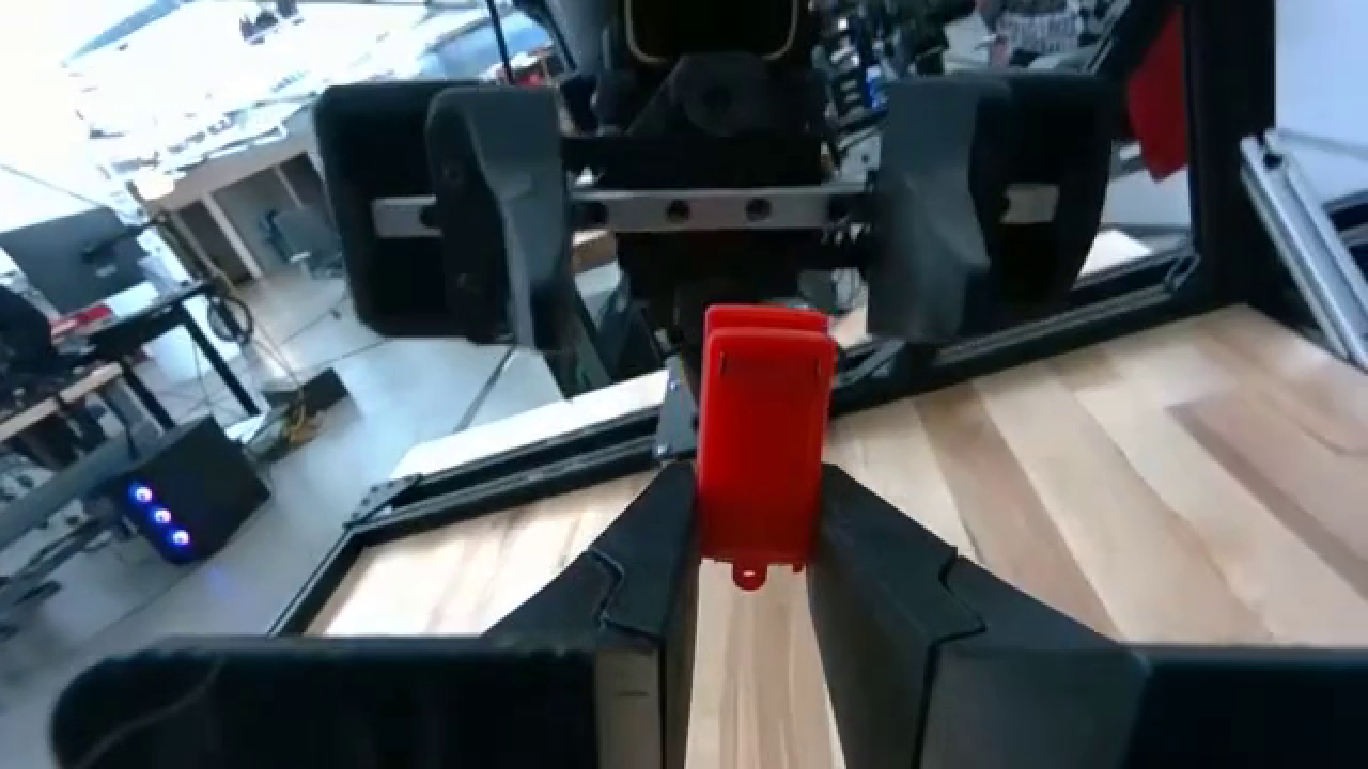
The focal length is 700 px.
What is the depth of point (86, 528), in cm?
308.1
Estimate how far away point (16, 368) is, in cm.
289.3
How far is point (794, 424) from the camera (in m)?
0.090
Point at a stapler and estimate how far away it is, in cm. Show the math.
Location: (764, 428)
Endpoints: (756, 589), (773, 305)
Apparent span = √((773 − 756)² + (589 − 305)²) = 285 px
Actual span ≈ 4.0 cm
Depth = focal length × actual span ÷ apparent span = 700 × 4.0 ÷ 285 = 9.8 cm
